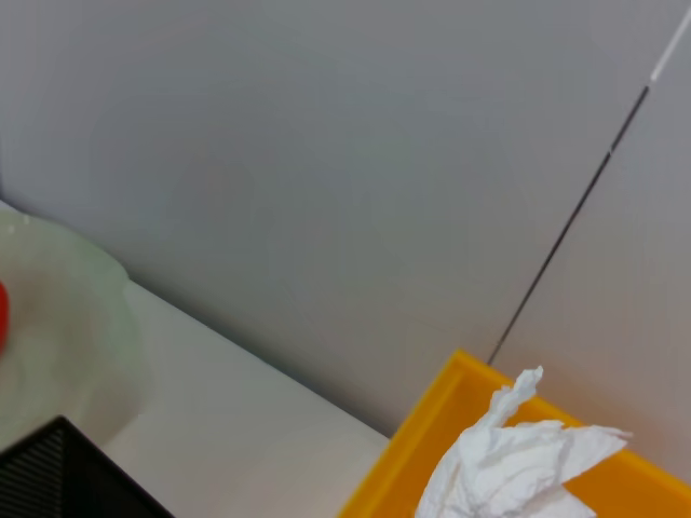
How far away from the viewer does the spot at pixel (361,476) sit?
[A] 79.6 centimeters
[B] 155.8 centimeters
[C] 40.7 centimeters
C
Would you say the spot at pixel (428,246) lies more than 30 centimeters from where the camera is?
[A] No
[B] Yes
B
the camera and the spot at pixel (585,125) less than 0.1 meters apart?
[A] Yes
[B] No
B
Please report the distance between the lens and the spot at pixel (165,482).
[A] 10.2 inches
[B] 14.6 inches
B
